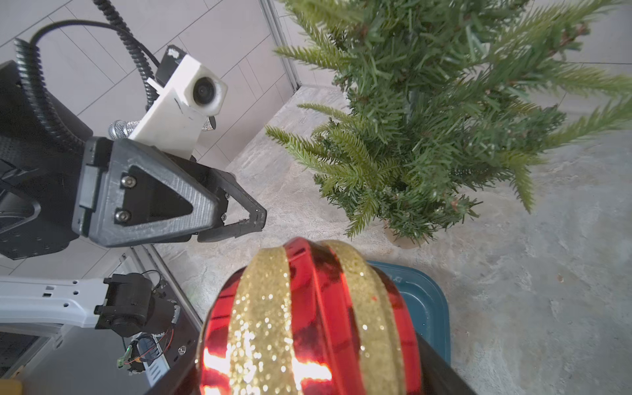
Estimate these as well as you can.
Tell me the distance between the camera and pixel (431,267).
1. 72.9 cm
2. 18.6 cm
3. 9.4 cm
4. 36.8 cm
4. 36.8 cm
Depth ordering question: pixel (497,141) in front of pixel (386,331) relative to the camera?
1. No
2. Yes
1. No
which one is more distant pixel (425,186) or pixel (369,338)
1. pixel (425,186)
2. pixel (369,338)
1. pixel (425,186)
Depth reading at pixel (439,207)?
1. 17.5 cm
2. 36.4 cm
3. 4.1 cm
4. 8.5 cm
1. 17.5 cm
Between pixel (369,338) and pixel (386,331), how far is it?
0.6 cm
Report the depth value at pixel (162,338).
1. 45.8 cm
2. 98.4 cm
1. 45.8 cm
